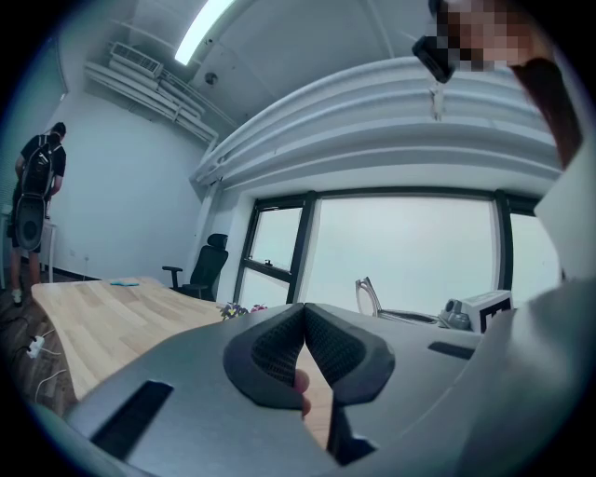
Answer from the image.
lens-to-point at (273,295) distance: 1.47 meters
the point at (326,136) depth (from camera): 0.96 meters
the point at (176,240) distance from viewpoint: 1.89 meters
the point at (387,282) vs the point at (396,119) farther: The point at (387,282)
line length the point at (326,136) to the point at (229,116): 2.23 meters
